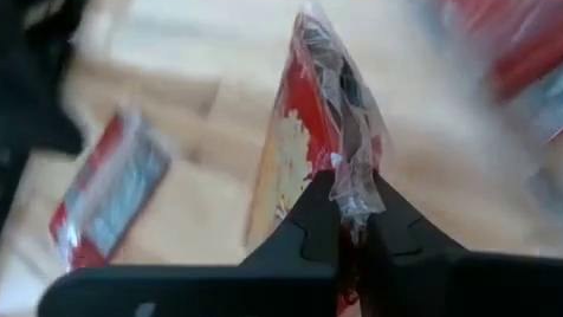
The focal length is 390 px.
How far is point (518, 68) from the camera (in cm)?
19.4
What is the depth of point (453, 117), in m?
0.26
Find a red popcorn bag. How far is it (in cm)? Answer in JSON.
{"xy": [125, 163], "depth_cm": 43.5}
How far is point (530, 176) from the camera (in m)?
0.23
